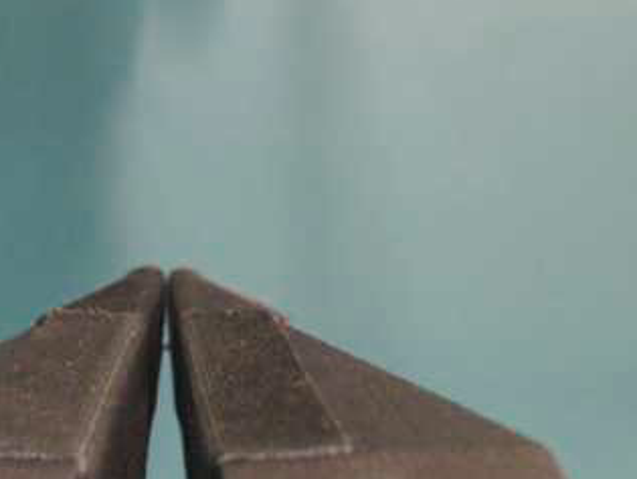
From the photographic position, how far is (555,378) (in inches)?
11.84

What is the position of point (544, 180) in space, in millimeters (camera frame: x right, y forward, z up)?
(55, 317, 14)

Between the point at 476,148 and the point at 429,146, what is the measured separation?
0.01 metres

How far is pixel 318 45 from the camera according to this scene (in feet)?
1.04

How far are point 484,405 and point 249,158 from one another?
0.256 feet

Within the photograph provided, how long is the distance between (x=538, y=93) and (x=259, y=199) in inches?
3.04

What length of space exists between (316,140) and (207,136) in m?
0.03

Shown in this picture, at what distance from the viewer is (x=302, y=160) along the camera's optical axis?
1.002ft

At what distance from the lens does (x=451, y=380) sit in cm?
29.6

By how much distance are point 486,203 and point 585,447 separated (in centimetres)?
6.1

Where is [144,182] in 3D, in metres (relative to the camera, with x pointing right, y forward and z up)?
(-0.040, 0.295, 0.013)

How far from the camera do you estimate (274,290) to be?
293 mm

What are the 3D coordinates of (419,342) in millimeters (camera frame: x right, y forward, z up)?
(23, 297, -24)

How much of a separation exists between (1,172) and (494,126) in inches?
4.72

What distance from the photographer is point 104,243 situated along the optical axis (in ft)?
0.95

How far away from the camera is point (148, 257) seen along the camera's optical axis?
11.38 inches

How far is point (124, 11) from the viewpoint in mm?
310

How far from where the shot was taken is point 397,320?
0.30 m
